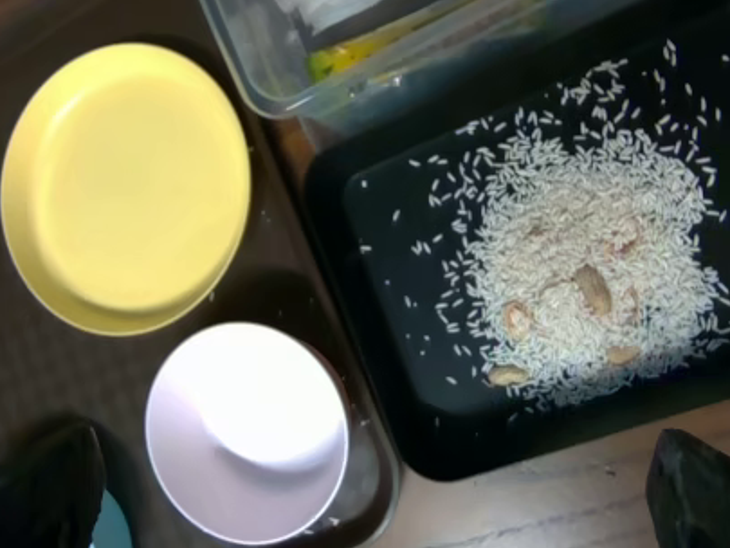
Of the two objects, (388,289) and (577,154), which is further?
(388,289)

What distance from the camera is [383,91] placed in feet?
1.000

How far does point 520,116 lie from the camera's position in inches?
12.77

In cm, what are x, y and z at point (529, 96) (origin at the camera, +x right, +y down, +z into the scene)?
(9.1, -9.9, 32.3)

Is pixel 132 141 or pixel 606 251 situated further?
pixel 132 141

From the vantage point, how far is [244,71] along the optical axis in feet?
0.839

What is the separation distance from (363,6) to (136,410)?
0.292 m

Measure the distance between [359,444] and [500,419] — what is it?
0.084 m

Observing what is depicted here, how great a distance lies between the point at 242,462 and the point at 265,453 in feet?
0.055

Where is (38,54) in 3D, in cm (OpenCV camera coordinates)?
(-23.0, -15.5, 40.8)

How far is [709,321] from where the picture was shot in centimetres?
29.8

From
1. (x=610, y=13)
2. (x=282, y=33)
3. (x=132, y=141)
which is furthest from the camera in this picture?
(x=132, y=141)

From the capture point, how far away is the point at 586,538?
0.318 m

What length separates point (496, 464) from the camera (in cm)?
31.6

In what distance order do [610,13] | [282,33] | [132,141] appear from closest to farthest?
[610,13] → [282,33] → [132,141]

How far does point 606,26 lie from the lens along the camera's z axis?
0.302 meters

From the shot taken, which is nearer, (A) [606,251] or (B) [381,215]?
(A) [606,251]

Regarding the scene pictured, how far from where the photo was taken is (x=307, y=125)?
0.349 metres

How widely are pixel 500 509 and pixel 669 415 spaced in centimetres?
10.5

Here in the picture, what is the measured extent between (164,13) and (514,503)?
0.374m

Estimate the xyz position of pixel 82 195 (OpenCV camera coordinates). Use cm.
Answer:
(-19.2, -5.3, 39.7)

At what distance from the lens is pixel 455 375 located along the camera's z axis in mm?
334

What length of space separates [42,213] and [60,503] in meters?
0.375
